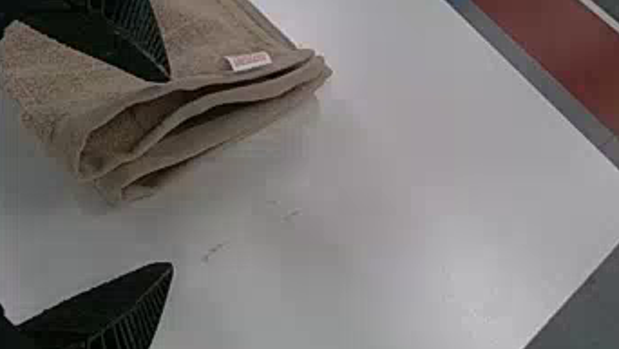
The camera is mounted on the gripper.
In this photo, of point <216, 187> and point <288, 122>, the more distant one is point <288, 122>.
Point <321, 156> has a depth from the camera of 26.5 centimetres.
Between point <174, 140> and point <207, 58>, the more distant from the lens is point <207, 58>.
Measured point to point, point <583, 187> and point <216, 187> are 28.7 centimetres apart.
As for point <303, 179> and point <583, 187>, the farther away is point <583, 187>.
